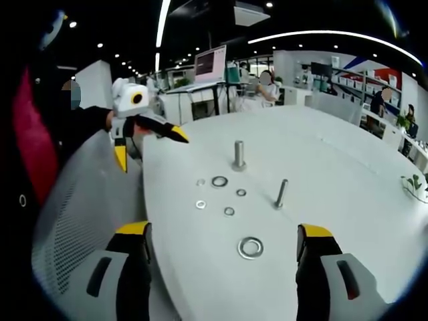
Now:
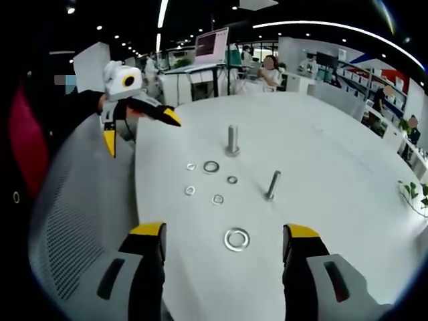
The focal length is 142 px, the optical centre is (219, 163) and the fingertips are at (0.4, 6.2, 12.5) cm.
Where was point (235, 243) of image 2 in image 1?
[249, 252]
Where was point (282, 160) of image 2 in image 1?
[288, 169]
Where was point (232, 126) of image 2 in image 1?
[238, 142]
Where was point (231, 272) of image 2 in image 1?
[246, 280]
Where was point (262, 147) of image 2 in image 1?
[267, 160]
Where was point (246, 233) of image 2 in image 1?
[259, 242]
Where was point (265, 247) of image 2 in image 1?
[278, 253]
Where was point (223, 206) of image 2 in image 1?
[234, 217]
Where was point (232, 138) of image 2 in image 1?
[238, 153]
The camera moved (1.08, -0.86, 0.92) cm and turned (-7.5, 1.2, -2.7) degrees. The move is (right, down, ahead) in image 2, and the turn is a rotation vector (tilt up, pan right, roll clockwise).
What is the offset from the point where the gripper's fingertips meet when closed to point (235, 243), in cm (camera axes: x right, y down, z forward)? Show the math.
Match in image 1: (249, 252)
Lens distortion: too large to triangulate
Depth ≈ 17.2 cm
Right of the camera ≈ 2.2 cm
Down from the camera ≈ 11.0 cm
Offset = (right, down, depth) − fingertips = (2.2, 11.0, 17.2) − (0.4, 6.2, 12.5) = (1.8, 4.8, 4.7) cm
Between the fingers? no
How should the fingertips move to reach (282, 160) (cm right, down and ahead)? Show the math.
Match in image 1: (288, 169)
Lens distortion: small
With the camera's turn undone = (288, 169) rotated by (7.5, -1.2, 2.7) degrees = (285, 154)
Parallax in y = 154 − 160 = -6 px, too small to triangulate
Depth ≈ 29.7 cm
Right of the camera ≈ 14.1 cm
Down from the camera ≈ -0.8 cm
Offset = (right, down, depth) − fingertips = (14.1, -0.8, 29.7) − (0.4, 6.2, 12.5) = (13.7, -7.0, 17.2) cm
Between the fingers? no
